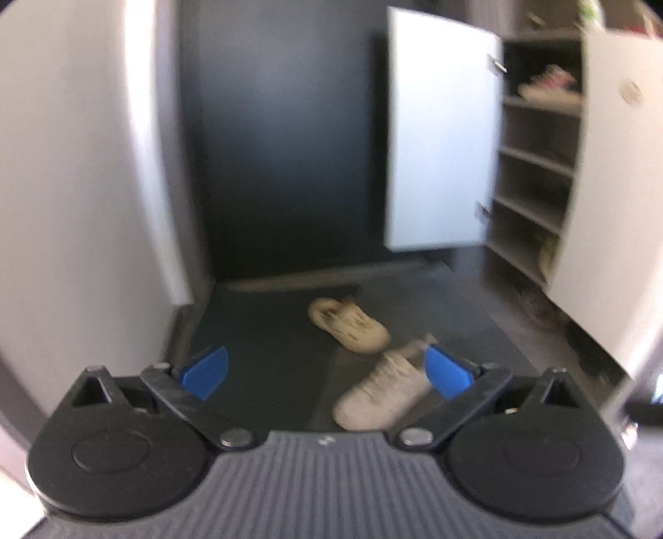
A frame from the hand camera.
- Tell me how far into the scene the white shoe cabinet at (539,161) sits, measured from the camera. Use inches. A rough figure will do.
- ~28 in.
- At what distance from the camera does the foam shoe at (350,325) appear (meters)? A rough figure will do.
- ~0.84 m.
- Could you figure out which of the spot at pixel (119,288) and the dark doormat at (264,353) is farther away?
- The dark doormat at (264,353).
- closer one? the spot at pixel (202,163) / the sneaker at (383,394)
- The sneaker at (383,394).
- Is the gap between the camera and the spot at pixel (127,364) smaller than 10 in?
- No.
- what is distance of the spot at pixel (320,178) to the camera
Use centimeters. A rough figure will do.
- ~103 cm.
